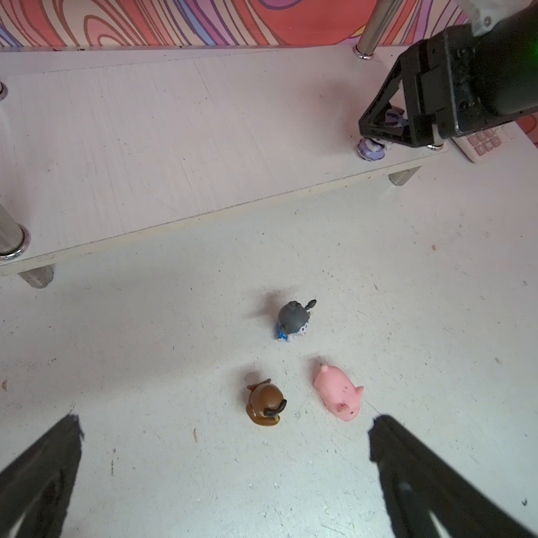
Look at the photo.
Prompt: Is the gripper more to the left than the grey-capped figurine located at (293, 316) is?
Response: Yes.

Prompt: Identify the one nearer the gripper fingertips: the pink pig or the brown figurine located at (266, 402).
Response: The brown figurine.

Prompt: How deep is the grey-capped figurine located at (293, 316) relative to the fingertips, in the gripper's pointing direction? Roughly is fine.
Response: 6 inches.

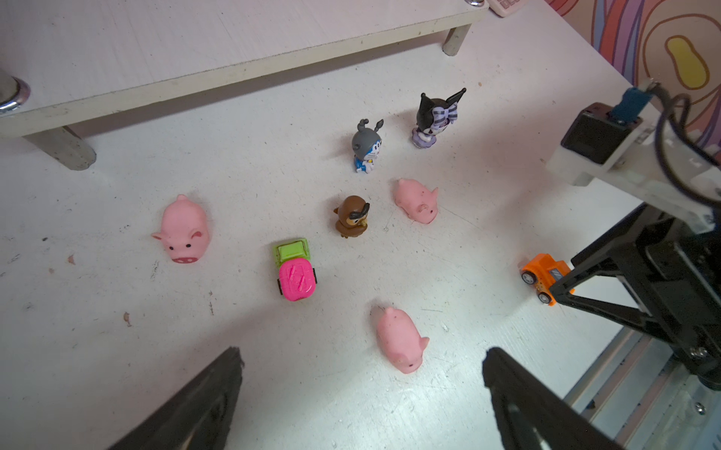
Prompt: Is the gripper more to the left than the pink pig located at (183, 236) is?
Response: No.

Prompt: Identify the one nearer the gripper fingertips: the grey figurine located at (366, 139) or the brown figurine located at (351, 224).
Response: The brown figurine.

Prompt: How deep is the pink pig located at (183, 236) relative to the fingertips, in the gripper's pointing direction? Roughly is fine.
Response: 4 inches.

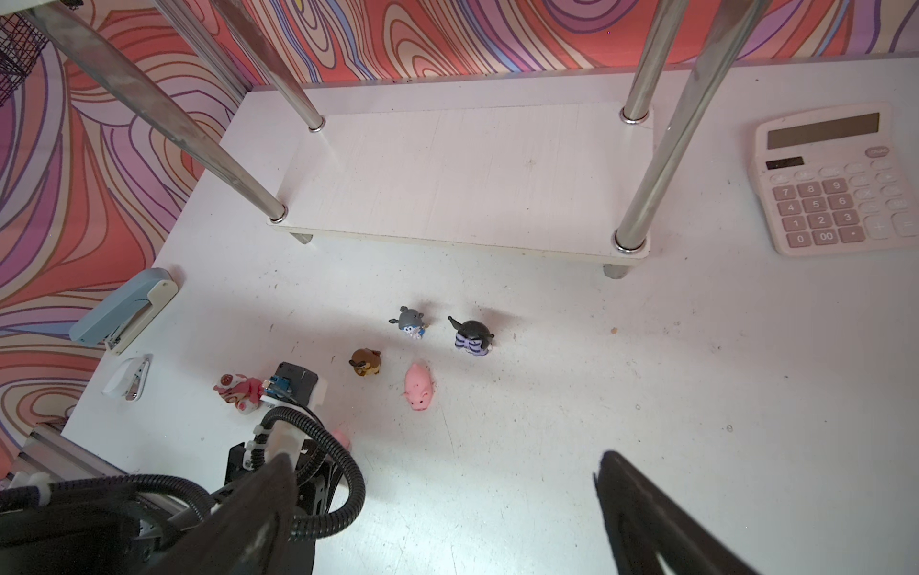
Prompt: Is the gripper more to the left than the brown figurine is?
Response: No.

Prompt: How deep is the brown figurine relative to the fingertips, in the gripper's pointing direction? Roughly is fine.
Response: 10 inches.

